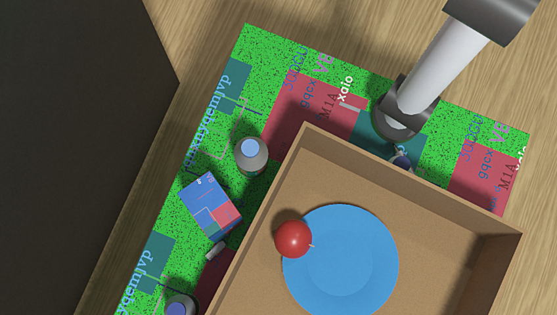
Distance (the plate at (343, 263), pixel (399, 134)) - 260mm
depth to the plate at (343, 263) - 1129mm
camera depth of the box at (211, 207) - 996mm
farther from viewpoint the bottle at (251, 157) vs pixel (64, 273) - pixel (64, 273)
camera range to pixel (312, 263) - 1128mm
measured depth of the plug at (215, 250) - 1123mm
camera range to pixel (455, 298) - 1125mm
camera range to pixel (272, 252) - 1135mm
